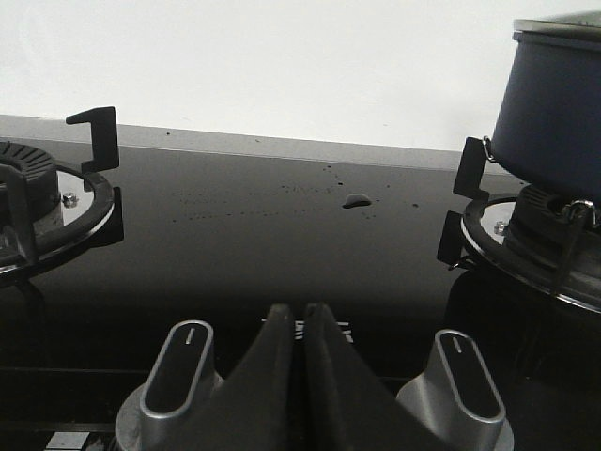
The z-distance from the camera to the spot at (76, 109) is 52 centimeters.
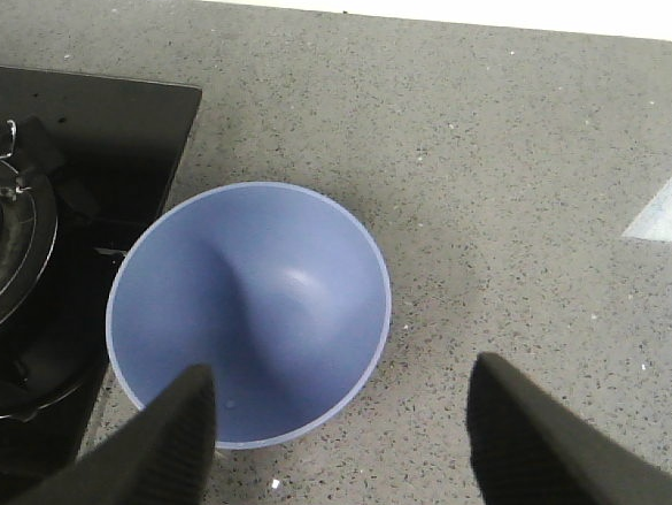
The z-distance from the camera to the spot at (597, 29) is 50 centimeters.
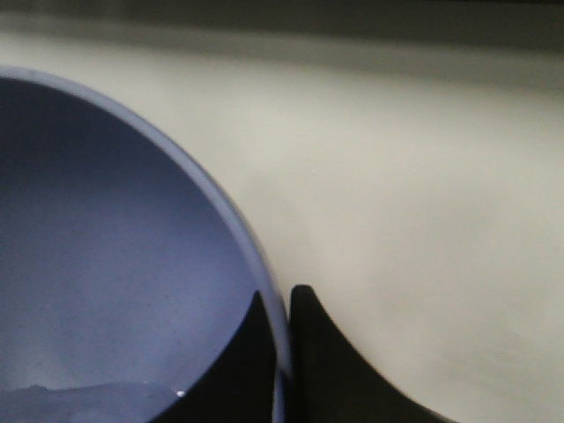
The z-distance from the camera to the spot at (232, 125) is 37 centimeters.
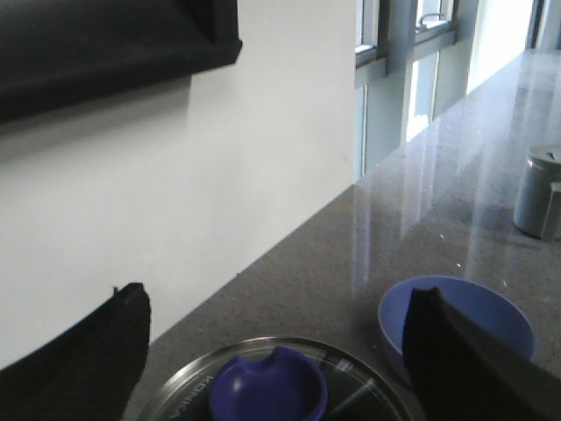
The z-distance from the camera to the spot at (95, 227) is 42 centimeters.
